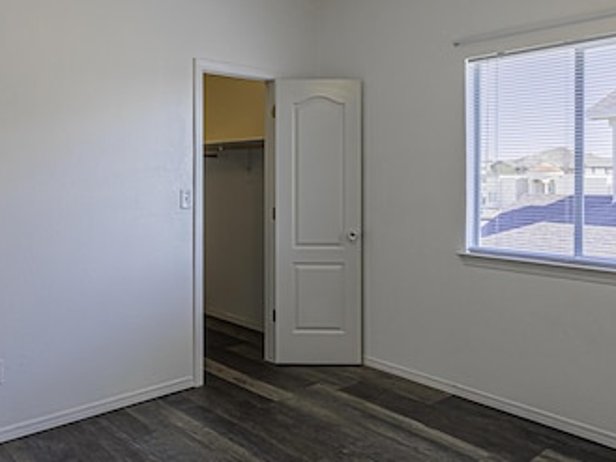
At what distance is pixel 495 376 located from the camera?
3.42 m

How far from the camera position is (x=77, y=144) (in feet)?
10.3

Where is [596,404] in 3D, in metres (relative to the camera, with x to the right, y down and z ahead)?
(1.48, 0.88, 3.01)

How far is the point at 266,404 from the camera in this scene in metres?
3.46

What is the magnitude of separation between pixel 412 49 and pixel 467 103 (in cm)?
57

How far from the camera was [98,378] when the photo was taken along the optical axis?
334cm

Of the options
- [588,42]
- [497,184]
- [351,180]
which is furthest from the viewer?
[351,180]

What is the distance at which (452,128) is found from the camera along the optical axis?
3498 millimetres

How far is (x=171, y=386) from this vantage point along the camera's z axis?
366cm

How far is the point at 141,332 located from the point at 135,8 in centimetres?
197

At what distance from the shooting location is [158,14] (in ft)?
11.2

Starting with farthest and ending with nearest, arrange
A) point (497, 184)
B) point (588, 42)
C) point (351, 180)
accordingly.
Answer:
point (351, 180), point (497, 184), point (588, 42)

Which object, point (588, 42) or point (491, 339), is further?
point (491, 339)

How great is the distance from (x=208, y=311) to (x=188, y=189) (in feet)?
7.21

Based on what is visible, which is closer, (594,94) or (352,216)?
(594,94)

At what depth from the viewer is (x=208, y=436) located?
3066 mm

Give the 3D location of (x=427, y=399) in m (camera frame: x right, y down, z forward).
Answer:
(0.73, 1.01, 3.56)

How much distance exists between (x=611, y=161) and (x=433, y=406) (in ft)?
5.59

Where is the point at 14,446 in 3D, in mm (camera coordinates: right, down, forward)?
(-1483, 1070, 2966)

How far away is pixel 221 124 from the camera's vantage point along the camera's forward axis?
544 centimetres

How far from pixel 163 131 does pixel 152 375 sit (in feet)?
4.95

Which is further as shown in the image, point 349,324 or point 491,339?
point 349,324

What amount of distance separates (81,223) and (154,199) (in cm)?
48
